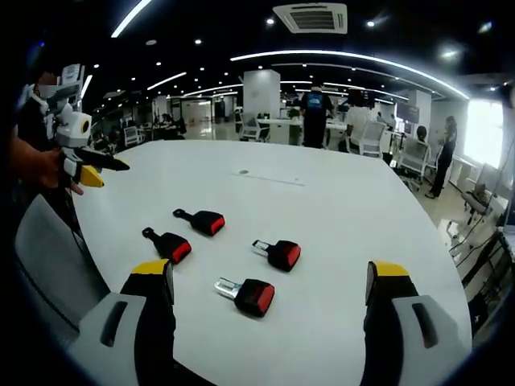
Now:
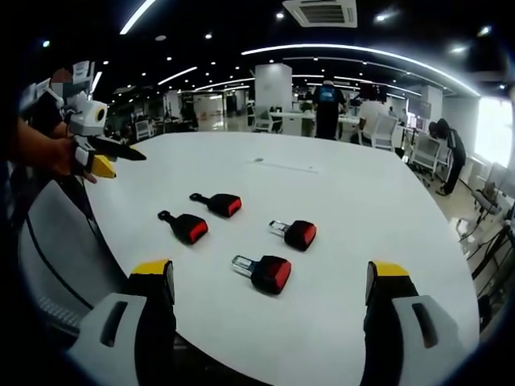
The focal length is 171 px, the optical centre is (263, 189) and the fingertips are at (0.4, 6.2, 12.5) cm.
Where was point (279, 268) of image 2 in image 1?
[262, 292]
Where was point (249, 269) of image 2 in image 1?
[233, 292]
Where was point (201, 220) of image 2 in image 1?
[184, 240]
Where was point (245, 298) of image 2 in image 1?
[228, 322]
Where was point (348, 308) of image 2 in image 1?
[335, 324]
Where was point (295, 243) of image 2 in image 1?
[279, 264]
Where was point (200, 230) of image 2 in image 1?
[183, 250]
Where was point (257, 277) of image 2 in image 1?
[241, 300]
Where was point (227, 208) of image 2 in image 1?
[210, 227]
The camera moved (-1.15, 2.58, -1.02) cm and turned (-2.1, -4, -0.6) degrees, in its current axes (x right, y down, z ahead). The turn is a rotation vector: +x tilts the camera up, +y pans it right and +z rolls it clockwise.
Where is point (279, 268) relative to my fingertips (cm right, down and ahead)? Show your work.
Same point in image 1: (262, 292)
Lens distortion: too large to triangulate
Depth by eye ≈ 22.3 cm
Right of the camera ≈ 2.3 cm
Down from the camera ≈ 11.2 cm
From the fingertips = (right, down, depth) − fingertips = (2.3, 11.2, 22.3) − (0.4, 6.2, 12.5) = (1.9, 5.0, 9.8) cm
If I closed now, would that point be between the fingertips? no
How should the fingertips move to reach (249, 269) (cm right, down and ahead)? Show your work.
Same point in image 1: (233, 292)
Lens distortion: too large to triangulate
Depth by eye ≈ 25.1 cm
Right of the camera ≈ -2.2 cm
Down from the camera ≈ 12.9 cm
From the fingertips = (right, down, depth) − fingertips = (-2.2, 12.9, 25.1) − (0.4, 6.2, 12.5) = (-2.6, 6.7, 12.6) cm
If I closed now, would that point be between the fingertips? no
